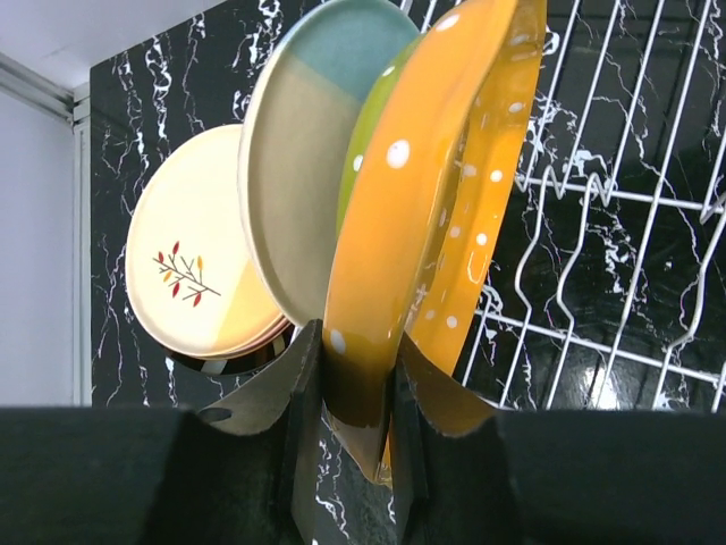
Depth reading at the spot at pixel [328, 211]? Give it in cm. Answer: The spot at pixel [328, 211] sits about 26.1 centimeters away.
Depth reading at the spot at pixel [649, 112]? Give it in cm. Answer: The spot at pixel [649, 112] sits about 33.8 centimeters away.
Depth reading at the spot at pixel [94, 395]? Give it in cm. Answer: The spot at pixel [94, 395] sits about 47.8 centimeters away.
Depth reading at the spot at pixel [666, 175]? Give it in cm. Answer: The spot at pixel [666, 175] sits about 32.6 centimeters away.
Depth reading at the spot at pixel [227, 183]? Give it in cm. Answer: The spot at pixel [227, 183] sits about 39.2 centimeters away.
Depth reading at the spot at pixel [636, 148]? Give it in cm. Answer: The spot at pixel [636, 148] sits about 33.6 centimeters away.
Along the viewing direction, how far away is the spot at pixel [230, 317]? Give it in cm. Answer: About 36.7 centimeters from the camera.
